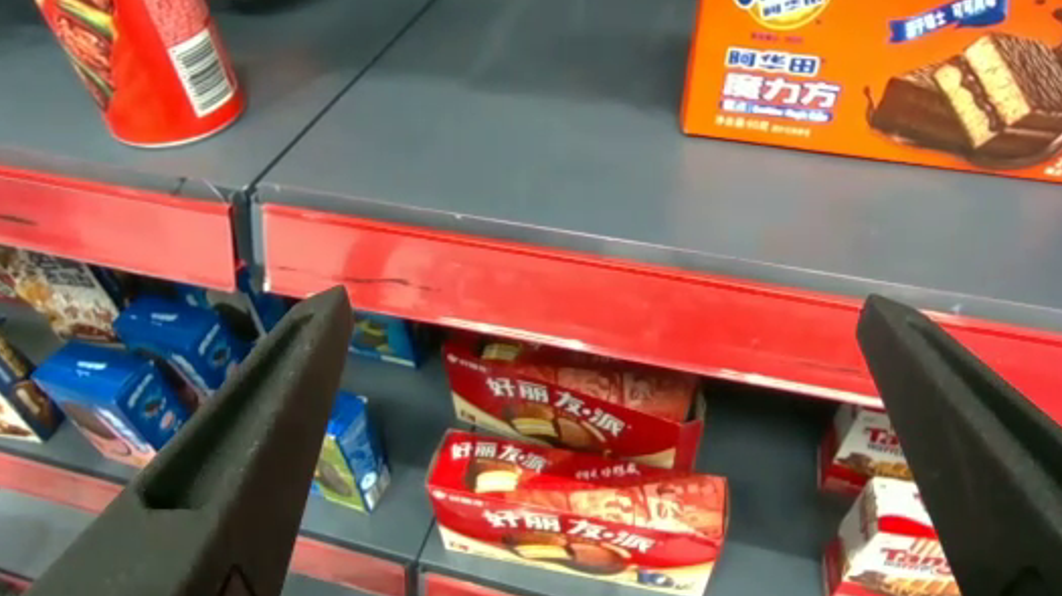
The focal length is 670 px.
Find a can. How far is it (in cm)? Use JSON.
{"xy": [128, 17], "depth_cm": 30.1}
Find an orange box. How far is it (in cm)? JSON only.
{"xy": [941, 67], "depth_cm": 26.8}
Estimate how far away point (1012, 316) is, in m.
0.24
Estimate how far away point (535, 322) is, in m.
0.28
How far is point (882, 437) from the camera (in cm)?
57.6
